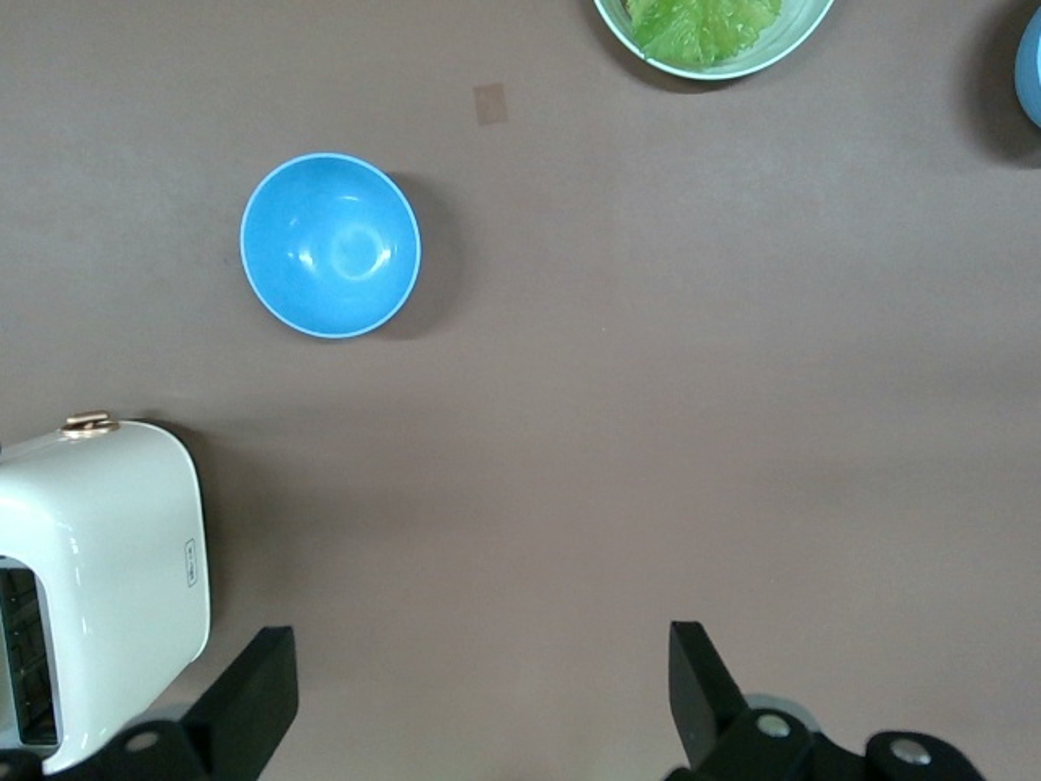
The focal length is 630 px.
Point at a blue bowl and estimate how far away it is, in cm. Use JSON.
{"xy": [331, 231], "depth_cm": 50.9}
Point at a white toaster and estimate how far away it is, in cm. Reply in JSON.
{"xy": [103, 545], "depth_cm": 43.1}
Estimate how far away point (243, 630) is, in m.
0.585
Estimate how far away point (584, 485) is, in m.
0.556
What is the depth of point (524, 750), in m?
0.608
